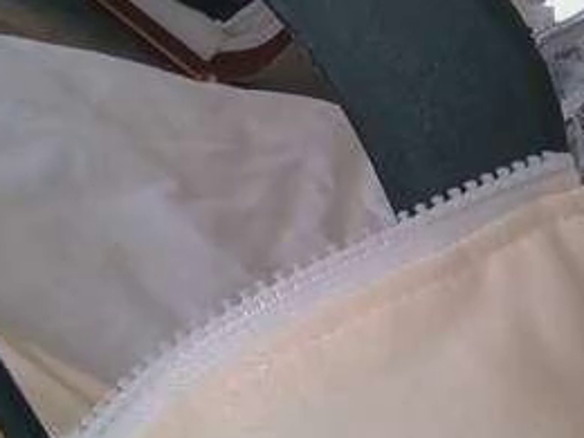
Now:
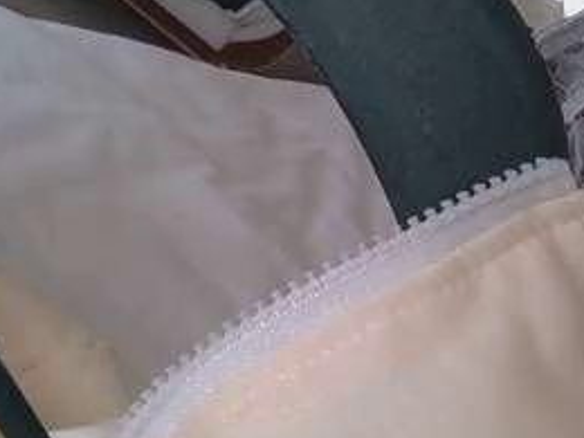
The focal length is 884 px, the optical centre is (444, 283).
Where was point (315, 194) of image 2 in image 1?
[287, 207]
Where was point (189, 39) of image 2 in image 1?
[178, 50]
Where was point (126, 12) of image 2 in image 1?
[116, 24]
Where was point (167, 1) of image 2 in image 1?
[155, 12]
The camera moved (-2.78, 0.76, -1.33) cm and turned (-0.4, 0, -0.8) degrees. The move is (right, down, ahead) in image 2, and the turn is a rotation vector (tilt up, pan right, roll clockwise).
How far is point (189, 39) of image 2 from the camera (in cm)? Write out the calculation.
Same point in image 1: (178, 50)
Lens distortion: small
Without the rotation = (178, 50) rotated by (0.4, 0, 0.8) degrees = (181, 40)
Parallax in x = 181 − 189 = -8 px, too small to triangulate
Depth by eye ≈ 314.6 cm
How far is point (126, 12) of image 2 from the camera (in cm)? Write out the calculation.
Same point in image 1: (116, 24)
Lens distortion: small
Without the rotation = (116, 24) rotated by (0.4, 0, 0.8) degrees = (119, 13)
Parallax in x = 119 − 126 = -7 px, too small to triangulate
Depth by eye ≈ 393.4 cm
